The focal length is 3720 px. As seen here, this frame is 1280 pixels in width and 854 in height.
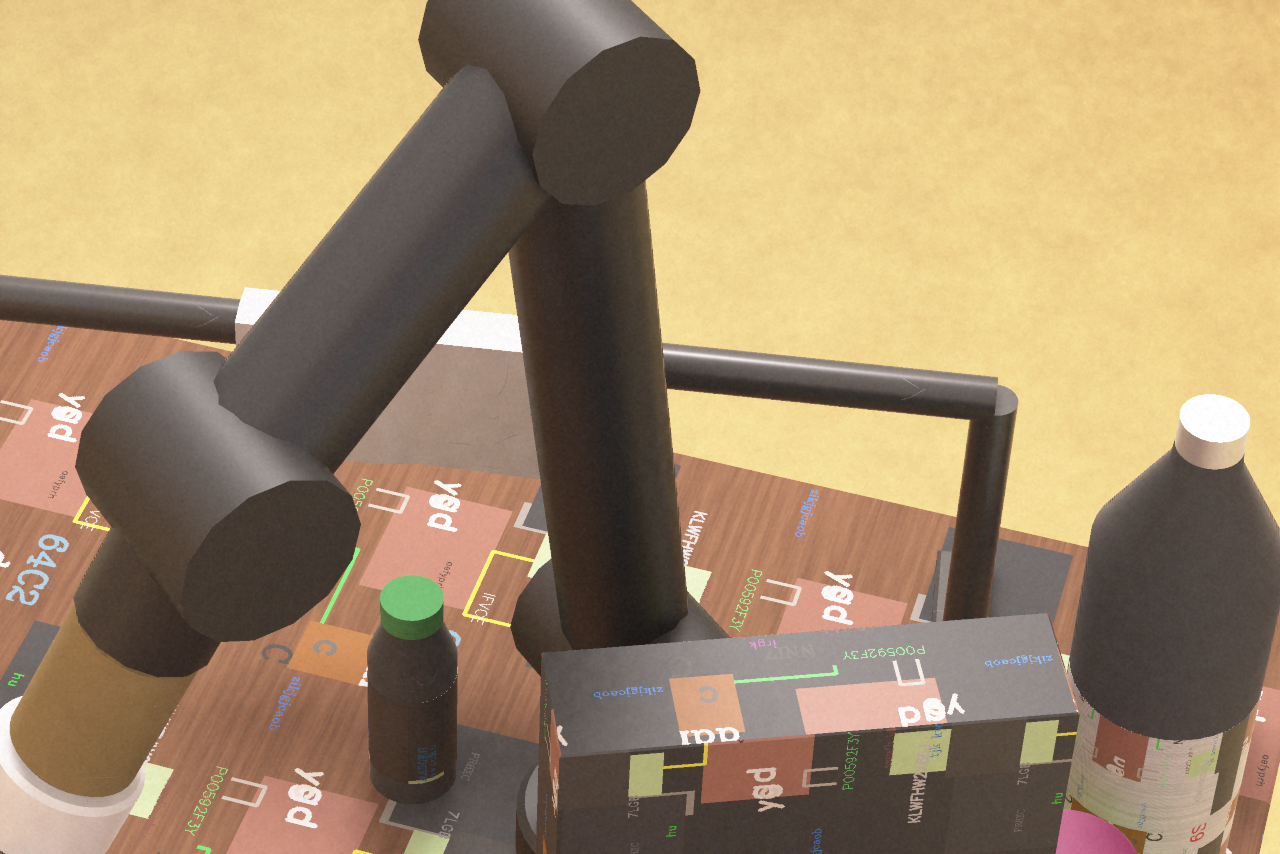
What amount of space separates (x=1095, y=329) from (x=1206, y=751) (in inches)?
62.49

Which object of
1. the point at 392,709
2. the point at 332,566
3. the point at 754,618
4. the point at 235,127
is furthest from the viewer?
the point at 235,127

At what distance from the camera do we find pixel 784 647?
1.493m

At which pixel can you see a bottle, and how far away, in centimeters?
(1175,639), 161.8 centimeters

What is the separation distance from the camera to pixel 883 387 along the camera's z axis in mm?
1758

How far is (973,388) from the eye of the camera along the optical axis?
69.15 inches

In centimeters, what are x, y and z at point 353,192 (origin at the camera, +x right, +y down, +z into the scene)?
(-25.7, -21.0, 333.3)

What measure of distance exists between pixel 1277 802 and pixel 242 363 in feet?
5.286

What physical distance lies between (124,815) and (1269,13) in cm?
231.5

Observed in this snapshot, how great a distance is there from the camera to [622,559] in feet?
5.308

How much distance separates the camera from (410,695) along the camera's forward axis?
1.768m

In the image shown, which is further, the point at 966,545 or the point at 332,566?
the point at 966,545

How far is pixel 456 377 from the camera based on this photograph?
5.823ft

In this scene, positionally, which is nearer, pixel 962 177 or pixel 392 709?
pixel 392 709

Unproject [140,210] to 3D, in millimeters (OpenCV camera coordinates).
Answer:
(-444, -192, 3304)

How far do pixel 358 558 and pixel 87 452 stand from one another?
0.545m

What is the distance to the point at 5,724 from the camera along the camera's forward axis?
1.477 meters

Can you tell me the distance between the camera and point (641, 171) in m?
1.445
